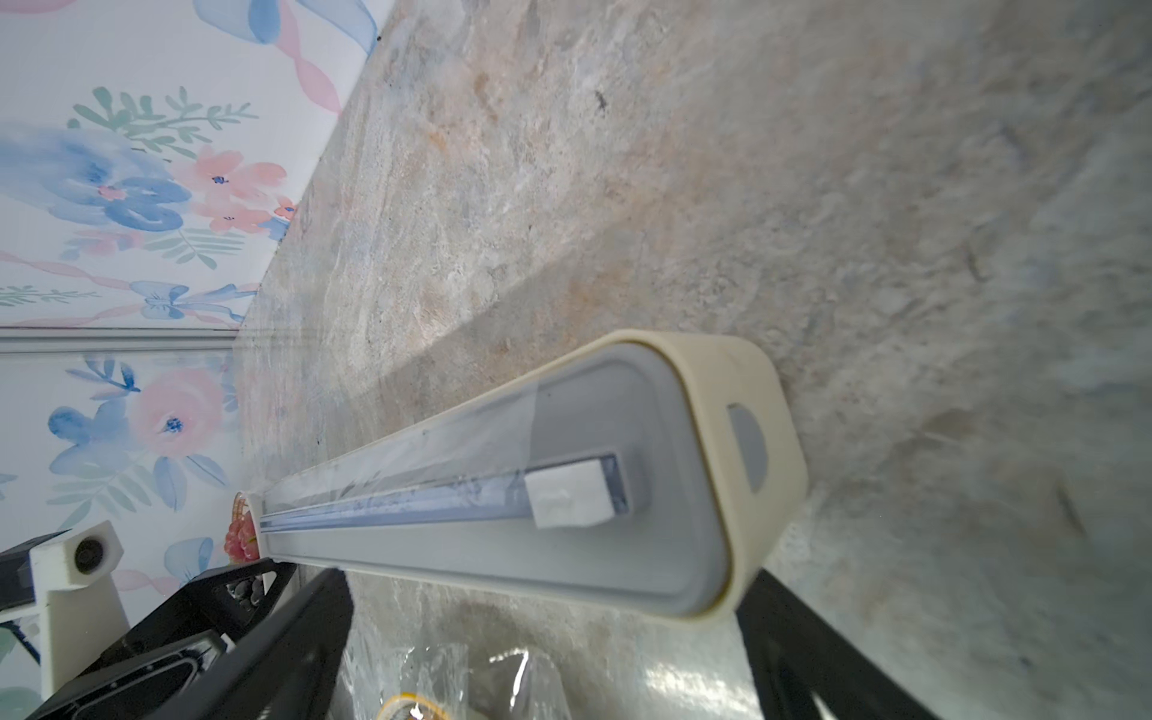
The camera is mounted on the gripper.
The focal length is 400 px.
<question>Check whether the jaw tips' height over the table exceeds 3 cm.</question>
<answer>Yes.</answer>
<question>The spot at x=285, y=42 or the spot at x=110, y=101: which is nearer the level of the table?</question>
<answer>The spot at x=285, y=42.</answer>
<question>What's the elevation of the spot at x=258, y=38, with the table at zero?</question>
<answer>About 5.3 cm.</answer>
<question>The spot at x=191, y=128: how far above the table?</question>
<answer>About 8.3 cm.</answer>
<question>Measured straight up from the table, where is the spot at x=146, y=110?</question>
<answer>About 11.0 cm.</answer>
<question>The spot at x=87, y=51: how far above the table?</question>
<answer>About 14.0 cm.</answer>
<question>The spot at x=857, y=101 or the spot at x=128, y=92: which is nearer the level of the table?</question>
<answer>The spot at x=857, y=101.</answer>
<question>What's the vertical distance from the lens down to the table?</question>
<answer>About 12.9 cm.</answer>
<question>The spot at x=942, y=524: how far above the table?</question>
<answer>About 0.0 cm.</answer>
